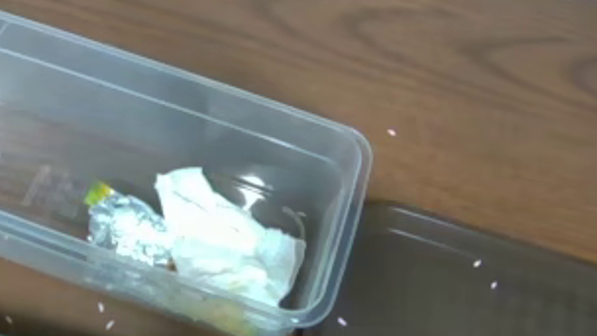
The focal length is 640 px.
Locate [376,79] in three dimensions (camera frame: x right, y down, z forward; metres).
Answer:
(0.064, -0.074, 0.556)

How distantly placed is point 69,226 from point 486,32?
40.5 cm

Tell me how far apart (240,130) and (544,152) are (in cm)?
27.1

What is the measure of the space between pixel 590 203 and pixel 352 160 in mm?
242

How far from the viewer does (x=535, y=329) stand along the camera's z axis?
463 mm

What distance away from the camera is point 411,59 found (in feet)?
1.89

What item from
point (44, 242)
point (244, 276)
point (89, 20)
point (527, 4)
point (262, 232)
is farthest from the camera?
point (527, 4)

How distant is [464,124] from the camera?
1.801 feet

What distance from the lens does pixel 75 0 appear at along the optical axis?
54.3 cm

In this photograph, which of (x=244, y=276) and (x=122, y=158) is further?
(x=122, y=158)

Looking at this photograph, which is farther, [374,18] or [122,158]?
[374,18]

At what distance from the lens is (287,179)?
45.1 cm

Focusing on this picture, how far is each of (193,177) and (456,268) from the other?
203 mm

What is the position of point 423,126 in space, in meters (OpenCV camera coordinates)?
(0.100, -0.033, 0.540)

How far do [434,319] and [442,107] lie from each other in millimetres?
188

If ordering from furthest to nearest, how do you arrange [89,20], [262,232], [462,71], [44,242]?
1. [462,71]
2. [89,20]
3. [262,232]
4. [44,242]

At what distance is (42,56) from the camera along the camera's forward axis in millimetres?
420

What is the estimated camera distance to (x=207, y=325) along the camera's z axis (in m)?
0.42

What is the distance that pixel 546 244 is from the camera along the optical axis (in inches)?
19.88

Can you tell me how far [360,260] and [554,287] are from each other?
0.14 meters

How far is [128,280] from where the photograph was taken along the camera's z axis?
0.38 metres

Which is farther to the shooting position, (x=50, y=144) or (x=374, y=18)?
(x=374, y=18)

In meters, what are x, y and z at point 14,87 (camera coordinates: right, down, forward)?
(-0.208, -0.059, 0.453)
